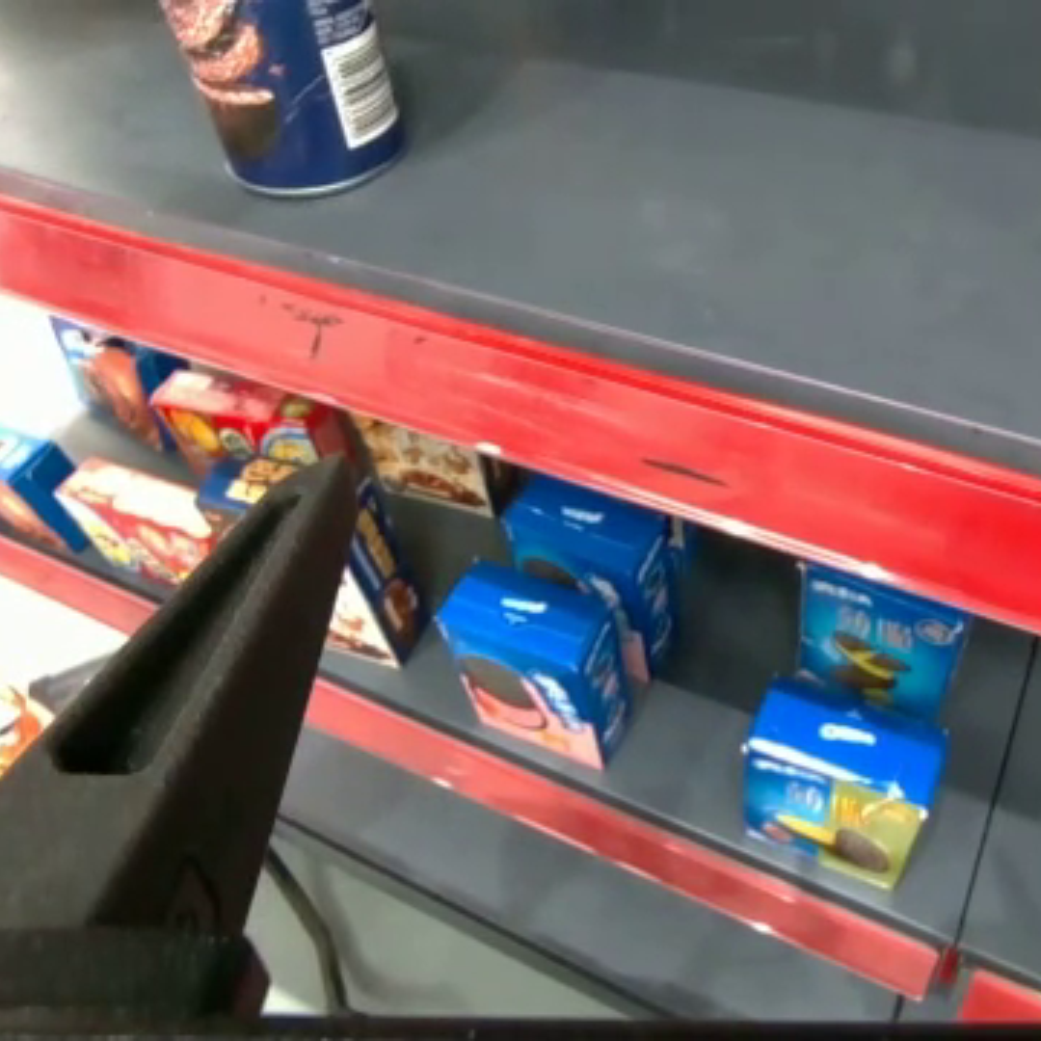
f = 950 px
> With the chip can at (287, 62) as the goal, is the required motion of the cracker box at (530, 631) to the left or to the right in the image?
left
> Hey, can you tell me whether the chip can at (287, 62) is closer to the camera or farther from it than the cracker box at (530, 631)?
closer
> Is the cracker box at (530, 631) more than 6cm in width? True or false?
true
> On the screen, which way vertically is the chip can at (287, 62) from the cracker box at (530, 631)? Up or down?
up
